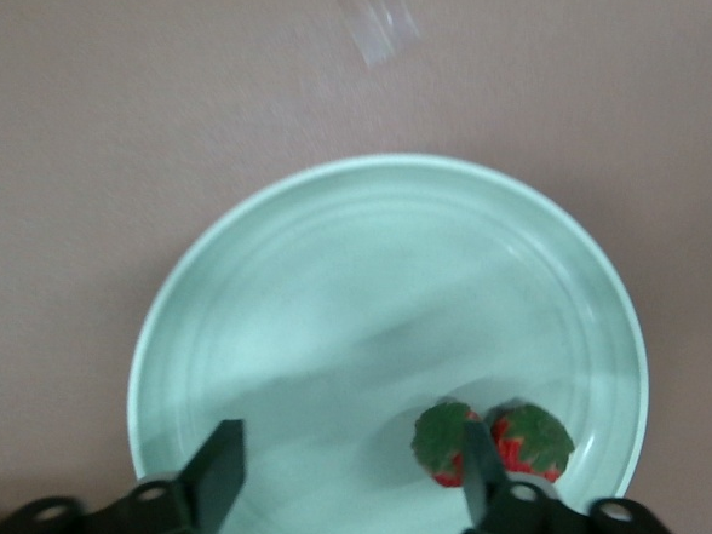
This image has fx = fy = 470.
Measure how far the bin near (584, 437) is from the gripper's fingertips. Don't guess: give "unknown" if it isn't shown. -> unknown
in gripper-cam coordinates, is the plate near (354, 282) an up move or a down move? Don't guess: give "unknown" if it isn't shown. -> Should be up.
